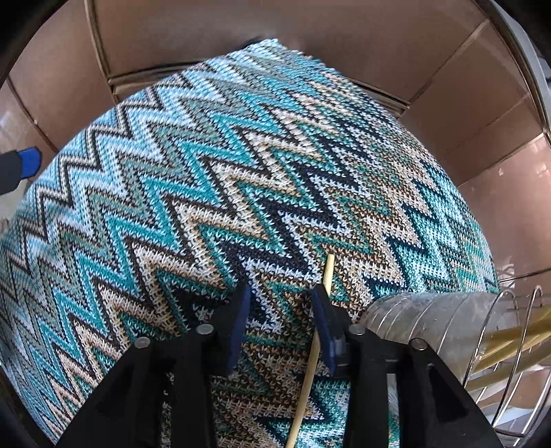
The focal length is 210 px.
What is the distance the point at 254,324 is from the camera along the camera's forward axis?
0.12 meters

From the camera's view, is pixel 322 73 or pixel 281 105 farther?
pixel 322 73

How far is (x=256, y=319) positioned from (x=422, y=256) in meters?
0.15

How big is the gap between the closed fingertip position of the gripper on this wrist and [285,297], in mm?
4

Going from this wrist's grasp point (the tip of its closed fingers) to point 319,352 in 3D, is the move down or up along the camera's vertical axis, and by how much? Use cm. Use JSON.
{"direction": "down", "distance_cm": 4.2}

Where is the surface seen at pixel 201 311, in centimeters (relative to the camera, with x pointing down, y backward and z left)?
(4.6, -11.7, 4.8)

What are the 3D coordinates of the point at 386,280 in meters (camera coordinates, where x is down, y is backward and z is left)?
(0.036, -0.149, -0.083)

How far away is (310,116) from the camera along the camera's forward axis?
0.573 ft

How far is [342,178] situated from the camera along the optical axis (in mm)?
163

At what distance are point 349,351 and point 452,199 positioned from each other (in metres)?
0.23

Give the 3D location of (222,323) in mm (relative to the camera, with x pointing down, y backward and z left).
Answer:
(37, -81, 24)

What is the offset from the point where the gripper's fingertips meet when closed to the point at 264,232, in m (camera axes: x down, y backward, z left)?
(-0.038, -0.009, 0.011)

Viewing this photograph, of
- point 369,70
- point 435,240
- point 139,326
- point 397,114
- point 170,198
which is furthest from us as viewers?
point 397,114

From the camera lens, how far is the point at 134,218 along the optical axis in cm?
12.1

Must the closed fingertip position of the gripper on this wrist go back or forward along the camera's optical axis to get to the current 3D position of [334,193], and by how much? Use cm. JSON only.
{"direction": "forward", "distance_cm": 2.8}

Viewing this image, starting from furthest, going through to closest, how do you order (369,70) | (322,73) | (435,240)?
(369,70) > (322,73) > (435,240)

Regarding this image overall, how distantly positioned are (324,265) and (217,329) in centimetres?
8.6

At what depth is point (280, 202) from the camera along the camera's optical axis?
0.15 metres

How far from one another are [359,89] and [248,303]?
266 millimetres

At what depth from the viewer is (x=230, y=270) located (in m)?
0.13

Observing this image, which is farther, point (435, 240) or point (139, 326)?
point (435, 240)

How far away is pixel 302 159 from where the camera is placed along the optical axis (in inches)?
6.27

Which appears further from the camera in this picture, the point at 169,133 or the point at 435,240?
the point at 435,240

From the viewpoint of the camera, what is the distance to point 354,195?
161mm

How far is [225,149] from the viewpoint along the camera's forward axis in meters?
0.15

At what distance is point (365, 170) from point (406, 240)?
72 millimetres
